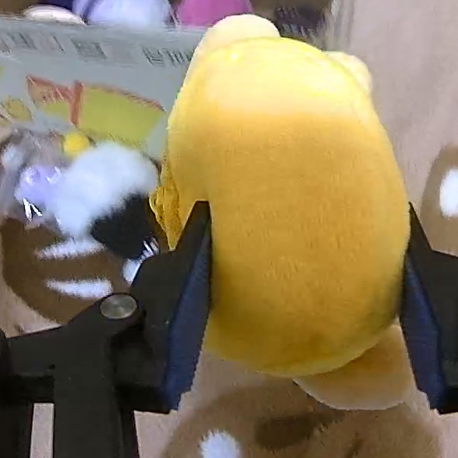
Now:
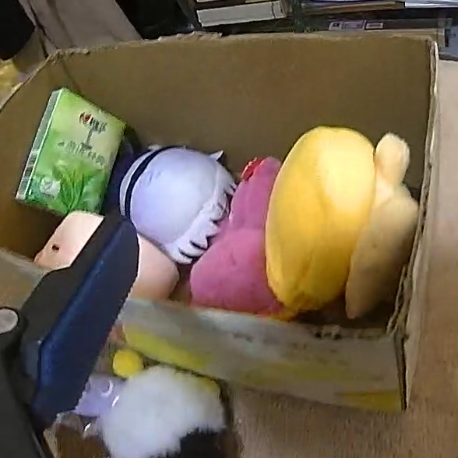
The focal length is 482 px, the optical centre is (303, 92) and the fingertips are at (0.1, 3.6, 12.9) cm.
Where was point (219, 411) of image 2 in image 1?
[156, 178]
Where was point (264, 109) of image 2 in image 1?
out of view
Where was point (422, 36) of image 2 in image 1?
out of view
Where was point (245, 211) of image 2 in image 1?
[191, 13]
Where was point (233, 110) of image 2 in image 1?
out of view
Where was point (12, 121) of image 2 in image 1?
out of view
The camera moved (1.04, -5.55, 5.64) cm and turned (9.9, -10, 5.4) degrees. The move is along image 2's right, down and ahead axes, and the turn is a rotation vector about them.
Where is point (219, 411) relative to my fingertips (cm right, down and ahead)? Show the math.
Same point in image 1: (156, 178)
Lens distortion: too large to triangulate
Estimated depth: about 18.8 cm
Right of the camera: about -3.9 cm
Down from the camera: about 15.0 cm
Offset = (right, down, depth) - fingertips = (-3.9, 15.0, 18.8) - (0.1, 3.6, 12.9) = (-4.0, 11.4, 5.9) cm
Between the fingers? no
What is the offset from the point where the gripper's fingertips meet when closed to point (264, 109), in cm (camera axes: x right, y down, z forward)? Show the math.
Same point in image 1: out of view, so can't triangulate
Estimated depth: about 27.0 cm
Right of the camera = (x - centre x) * depth / focal length = (264 - 303) * 27.0 / 482 = -2.2 cm
Down from the camera = (y - centre y) * depth / focal length = (109 - 92) * 27.0 / 482 = 1.0 cm
Offset = (right, down, depth) - fingertips = (-2.2, 1.0, 27.0) - (0.1, 3.6, 12.9) = (-2.3, -2.6, 14.1) cm
Between the fingers? no
